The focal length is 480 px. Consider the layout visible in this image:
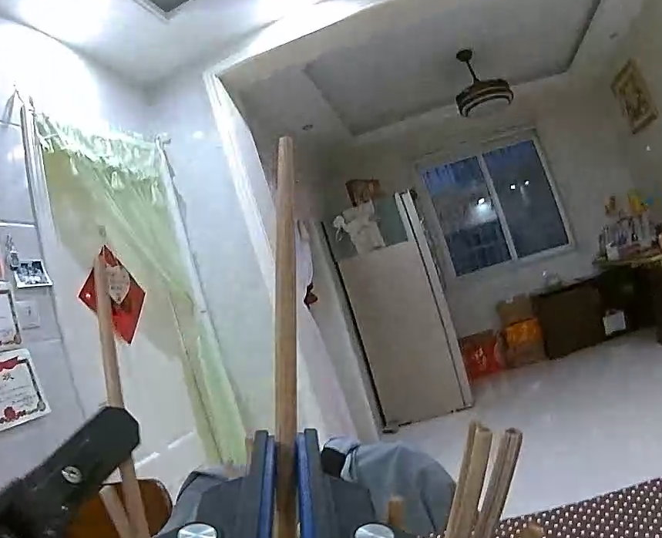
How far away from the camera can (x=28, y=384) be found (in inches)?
49.20

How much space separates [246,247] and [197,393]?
2.690ft

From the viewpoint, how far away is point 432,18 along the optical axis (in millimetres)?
2939

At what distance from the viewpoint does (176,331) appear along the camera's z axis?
227.6cm

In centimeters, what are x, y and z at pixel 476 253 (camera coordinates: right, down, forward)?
(142.4, -16.9, 452.9)

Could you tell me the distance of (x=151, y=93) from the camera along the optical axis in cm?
270.9

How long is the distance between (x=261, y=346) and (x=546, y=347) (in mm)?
2791

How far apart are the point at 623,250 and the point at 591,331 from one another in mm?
792

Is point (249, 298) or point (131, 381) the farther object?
point (249, 298)

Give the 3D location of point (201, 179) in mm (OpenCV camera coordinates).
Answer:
(-724, -523, 2622)

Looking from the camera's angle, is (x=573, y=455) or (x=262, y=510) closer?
(x=262, y=510)

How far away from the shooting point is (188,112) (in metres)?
2.646

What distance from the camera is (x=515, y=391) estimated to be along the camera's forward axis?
3422mm

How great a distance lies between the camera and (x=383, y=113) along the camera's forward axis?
4.358m

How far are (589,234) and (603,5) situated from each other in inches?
86.94

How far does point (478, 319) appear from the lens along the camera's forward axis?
447.8cm

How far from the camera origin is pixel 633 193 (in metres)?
3.995

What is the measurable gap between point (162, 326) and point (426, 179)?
10.682ft

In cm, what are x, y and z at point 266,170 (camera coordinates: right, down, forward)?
(-43.2, -67.8, 320.7)

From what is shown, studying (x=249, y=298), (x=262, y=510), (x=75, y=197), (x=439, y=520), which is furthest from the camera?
(x=249, y=298)

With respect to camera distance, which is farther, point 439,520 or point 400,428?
point 400,428

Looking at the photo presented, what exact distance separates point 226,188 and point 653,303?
3.311m

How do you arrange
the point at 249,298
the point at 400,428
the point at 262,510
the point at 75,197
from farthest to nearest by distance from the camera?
the point at 400,428 > the point at 249,298 > the point at 75,197 > the point at 262,510
